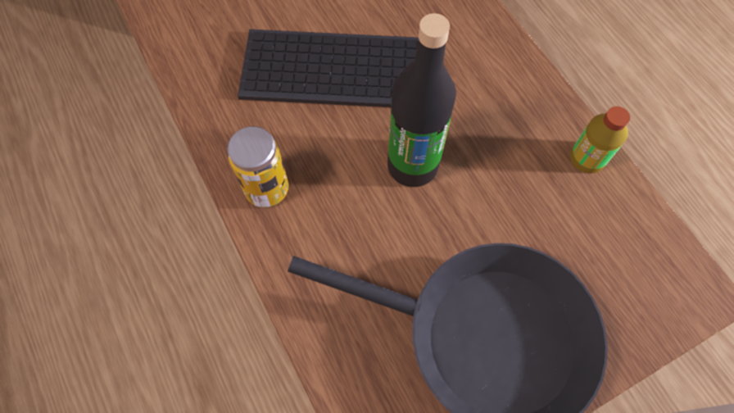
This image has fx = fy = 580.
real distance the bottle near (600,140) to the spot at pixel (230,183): 20.5 inches.
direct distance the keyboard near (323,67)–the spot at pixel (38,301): 44.9 inches.
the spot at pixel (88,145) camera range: 68.8 inches.
